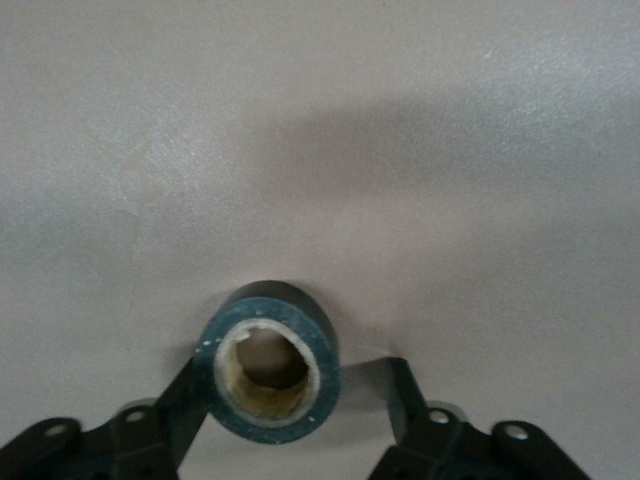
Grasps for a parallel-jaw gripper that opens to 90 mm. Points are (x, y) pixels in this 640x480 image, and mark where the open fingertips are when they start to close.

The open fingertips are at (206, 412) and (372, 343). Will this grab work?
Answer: Yes

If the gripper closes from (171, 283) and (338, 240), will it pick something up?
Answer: No

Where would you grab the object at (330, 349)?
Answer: [[176, 326], [368, 375]]

